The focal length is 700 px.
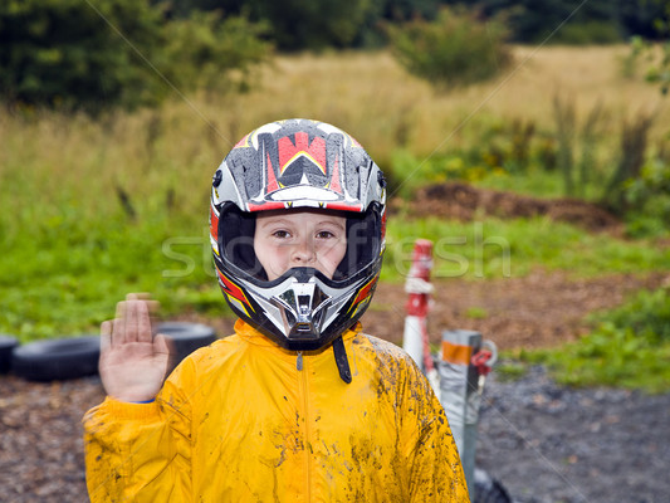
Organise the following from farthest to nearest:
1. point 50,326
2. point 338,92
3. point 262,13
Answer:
point 262,13 > point 338,92 > point 50,326

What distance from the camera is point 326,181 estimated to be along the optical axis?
2.14 metres

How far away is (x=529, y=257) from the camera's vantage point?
1115cm

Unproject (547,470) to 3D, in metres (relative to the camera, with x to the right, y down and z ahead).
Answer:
(1.45, 1.50, 4.77)

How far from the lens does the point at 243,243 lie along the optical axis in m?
2.30

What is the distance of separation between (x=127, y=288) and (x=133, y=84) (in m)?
9.92

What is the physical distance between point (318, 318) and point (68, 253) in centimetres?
788

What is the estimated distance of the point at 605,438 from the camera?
5.27m

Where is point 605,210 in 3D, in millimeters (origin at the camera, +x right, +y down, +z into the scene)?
(5307, -802, 13706)

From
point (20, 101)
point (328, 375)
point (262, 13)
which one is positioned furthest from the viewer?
point (262, 13)

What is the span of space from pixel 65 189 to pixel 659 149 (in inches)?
456

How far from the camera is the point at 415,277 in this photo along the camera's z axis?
4.05 m

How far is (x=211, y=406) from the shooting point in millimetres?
2039

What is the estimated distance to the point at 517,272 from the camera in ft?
34.1

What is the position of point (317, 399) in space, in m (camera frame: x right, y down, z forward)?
(-0.05, 0.44, 2.07)

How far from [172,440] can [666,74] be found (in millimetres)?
7202

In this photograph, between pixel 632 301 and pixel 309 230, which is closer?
pixel 309 230

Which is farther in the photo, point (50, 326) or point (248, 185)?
point (50, 326)

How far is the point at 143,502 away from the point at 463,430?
5.47 feet

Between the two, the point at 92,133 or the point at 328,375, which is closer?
the point at 328,375

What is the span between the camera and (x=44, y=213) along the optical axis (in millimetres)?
10246

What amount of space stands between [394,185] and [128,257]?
20.3ft

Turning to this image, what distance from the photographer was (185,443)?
80.2 inches
